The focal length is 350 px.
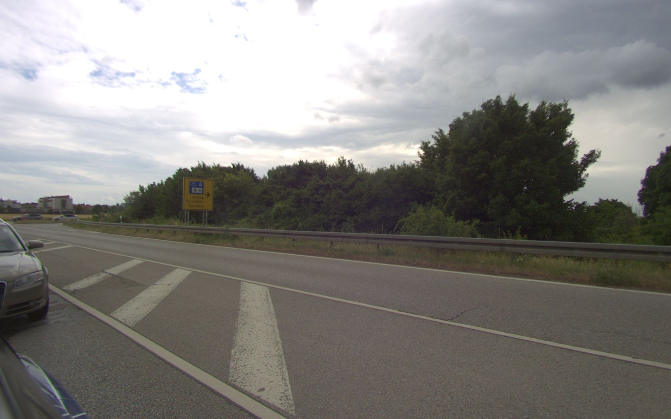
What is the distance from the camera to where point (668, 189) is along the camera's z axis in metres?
27.0

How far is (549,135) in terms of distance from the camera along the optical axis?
1802 cm

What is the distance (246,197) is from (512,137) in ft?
75.5

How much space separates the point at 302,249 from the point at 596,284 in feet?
27.4

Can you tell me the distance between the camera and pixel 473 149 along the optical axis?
18.1 m

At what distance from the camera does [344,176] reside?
28.7 meters

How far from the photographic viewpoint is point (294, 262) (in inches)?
408

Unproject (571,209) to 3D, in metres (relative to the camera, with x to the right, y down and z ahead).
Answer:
(13.41, -0.01, 20.31)

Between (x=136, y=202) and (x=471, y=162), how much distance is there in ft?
134

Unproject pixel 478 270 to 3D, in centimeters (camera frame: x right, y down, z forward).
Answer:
(336, 141, 838)

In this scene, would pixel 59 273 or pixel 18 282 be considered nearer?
pixel 18 282

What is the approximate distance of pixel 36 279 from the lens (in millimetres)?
4742

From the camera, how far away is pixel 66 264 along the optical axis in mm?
10531

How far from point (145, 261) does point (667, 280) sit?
12.8 metres

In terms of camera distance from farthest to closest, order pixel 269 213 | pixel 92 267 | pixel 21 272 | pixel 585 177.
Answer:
1. pixel 269 213
2. pixel 585 177
3. pixel 92 267
4. pixel 21 272

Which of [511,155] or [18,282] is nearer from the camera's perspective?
[18,282]

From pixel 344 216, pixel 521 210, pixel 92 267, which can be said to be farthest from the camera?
pixel 344 216

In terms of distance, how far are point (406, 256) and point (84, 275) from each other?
8.26 meters

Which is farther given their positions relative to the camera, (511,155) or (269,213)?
(269,213)

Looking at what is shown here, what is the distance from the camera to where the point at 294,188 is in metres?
31.9

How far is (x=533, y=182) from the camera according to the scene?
1745 centimetres

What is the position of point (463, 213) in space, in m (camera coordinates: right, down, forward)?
(7.37, 0.24, 20.47)

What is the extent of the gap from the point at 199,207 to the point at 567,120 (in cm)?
2115
